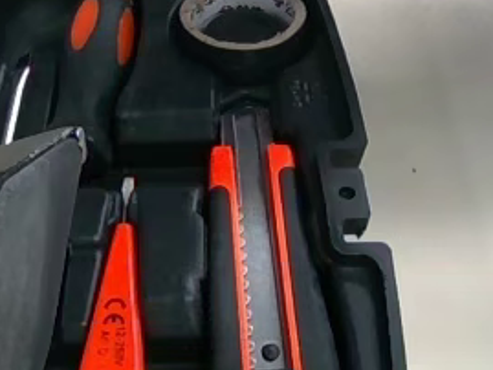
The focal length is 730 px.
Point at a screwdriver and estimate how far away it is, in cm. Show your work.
Location: (99, 37)
Endpoints: (60, 68), (121, 81)
Span in pixels = √((121 − 60)² + (81 − 68)²) = 62 px
True span ≈ 2.3 cm
Distance from the camera = focal length × true span ÷ span in pixels = 730 × 2.3 ÷ 62 = 27.1 cm
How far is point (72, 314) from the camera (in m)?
0.205
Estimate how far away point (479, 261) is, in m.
0.239
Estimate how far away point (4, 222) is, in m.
0.074
